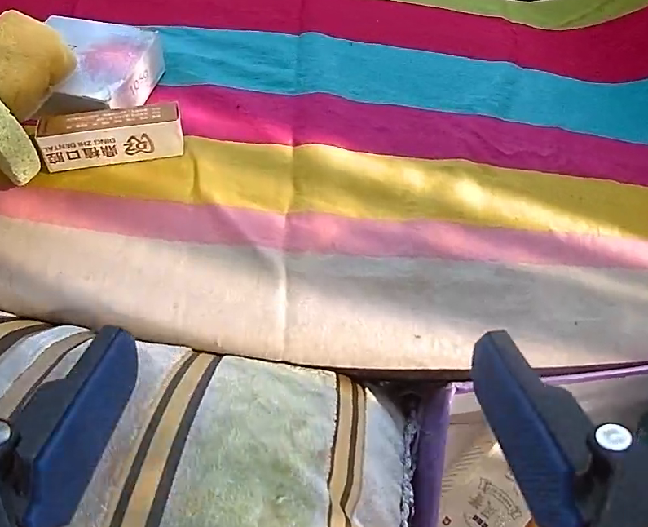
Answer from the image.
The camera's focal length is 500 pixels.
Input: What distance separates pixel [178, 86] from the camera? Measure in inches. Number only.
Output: 11.4
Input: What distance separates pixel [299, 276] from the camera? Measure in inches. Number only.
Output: 9.4
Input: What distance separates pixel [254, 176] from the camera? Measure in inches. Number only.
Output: 10.4
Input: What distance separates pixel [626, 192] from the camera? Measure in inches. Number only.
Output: 11.5
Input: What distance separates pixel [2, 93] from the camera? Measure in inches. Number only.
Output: 7.9
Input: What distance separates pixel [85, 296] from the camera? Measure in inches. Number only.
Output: 8.7
